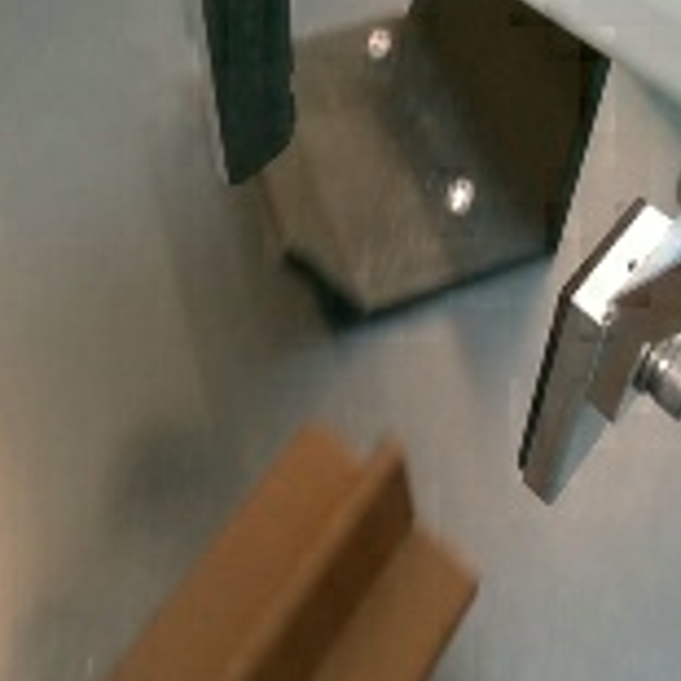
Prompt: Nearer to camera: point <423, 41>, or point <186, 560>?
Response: point <186, 560>

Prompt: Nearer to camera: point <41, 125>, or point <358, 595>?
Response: point <358, 595>

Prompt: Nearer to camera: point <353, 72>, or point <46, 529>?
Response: point <46, 529>

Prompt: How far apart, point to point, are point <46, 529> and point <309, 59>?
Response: 179 mm

